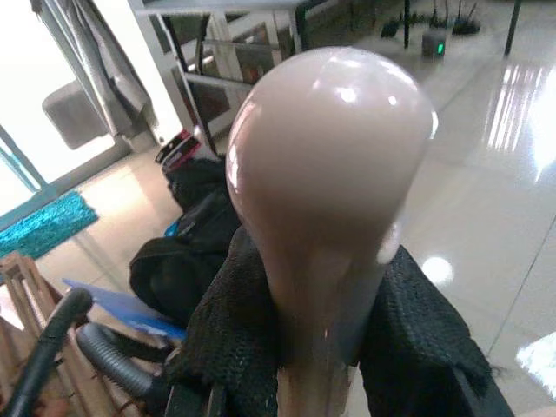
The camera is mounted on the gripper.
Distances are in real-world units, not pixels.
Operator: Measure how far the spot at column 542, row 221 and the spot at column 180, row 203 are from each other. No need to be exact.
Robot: Roughly 103 centimeters in a straight line.
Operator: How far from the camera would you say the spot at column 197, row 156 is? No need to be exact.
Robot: It's about 105 centimeters away.
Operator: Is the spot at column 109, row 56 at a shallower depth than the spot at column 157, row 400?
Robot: nope
